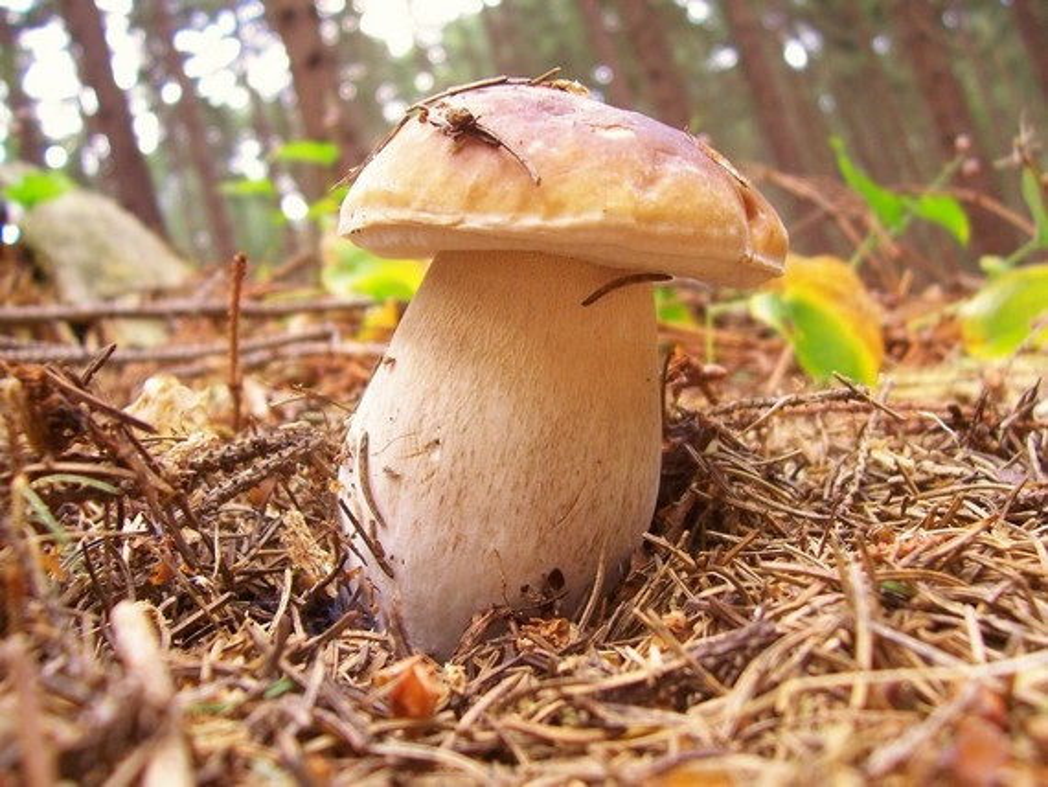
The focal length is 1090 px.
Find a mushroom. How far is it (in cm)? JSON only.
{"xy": [528, 344], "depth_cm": 23.9}
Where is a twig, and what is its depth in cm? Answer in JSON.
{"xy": [236, 337], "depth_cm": 29.6}
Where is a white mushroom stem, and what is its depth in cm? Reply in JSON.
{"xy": [504, 440], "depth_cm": 23.6}
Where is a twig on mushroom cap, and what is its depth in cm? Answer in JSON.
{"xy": [458, 91], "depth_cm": 24.4}
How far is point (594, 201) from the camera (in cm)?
20.5
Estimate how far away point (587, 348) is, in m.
0.241
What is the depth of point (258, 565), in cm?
24.8
